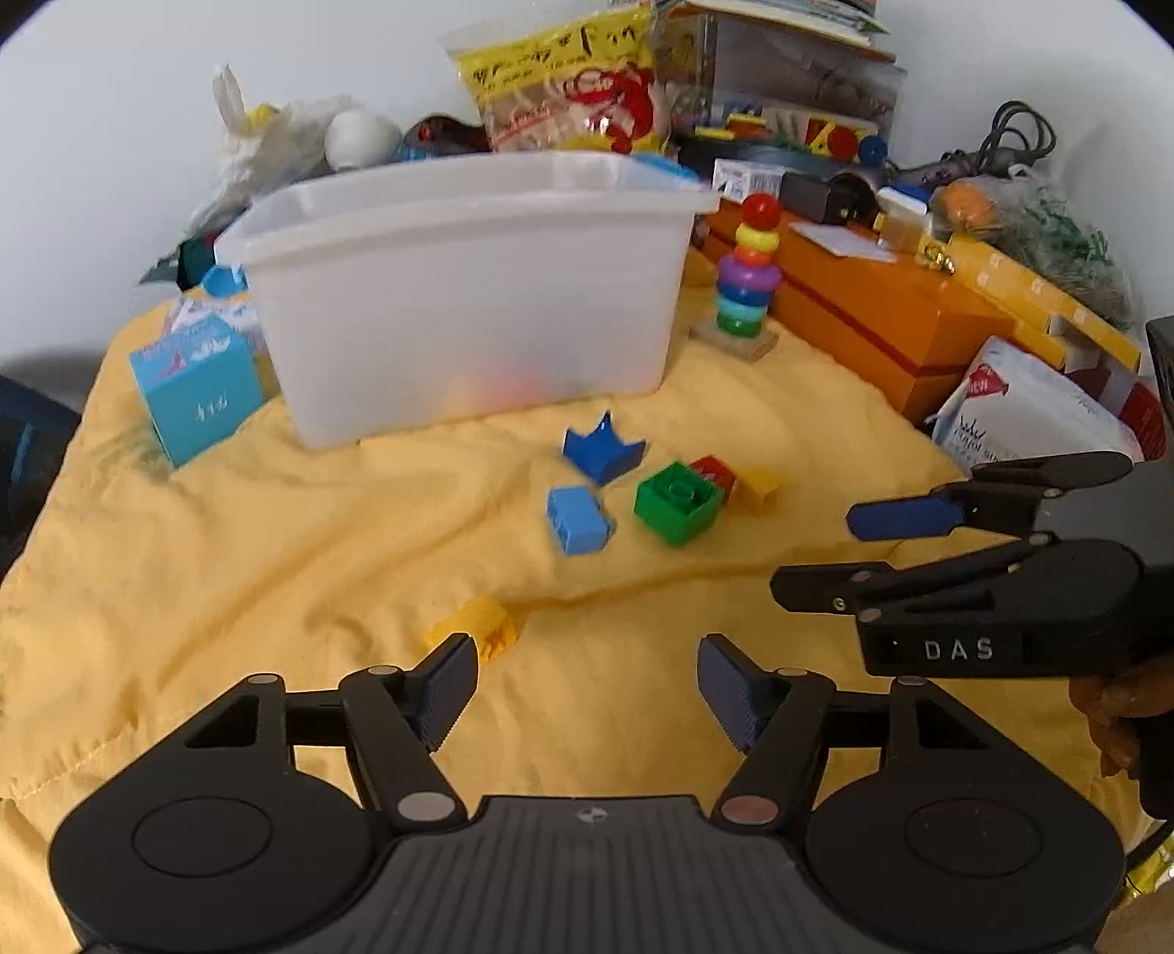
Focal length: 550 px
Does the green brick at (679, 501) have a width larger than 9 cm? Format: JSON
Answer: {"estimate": false}
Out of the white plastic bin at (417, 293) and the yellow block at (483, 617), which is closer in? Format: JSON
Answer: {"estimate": "yellow block"}
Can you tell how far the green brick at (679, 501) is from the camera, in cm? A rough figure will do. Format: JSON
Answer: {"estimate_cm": 26}
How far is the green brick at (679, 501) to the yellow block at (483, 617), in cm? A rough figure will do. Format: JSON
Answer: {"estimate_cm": 11}
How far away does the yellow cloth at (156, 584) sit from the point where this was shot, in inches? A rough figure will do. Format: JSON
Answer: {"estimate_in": 8}
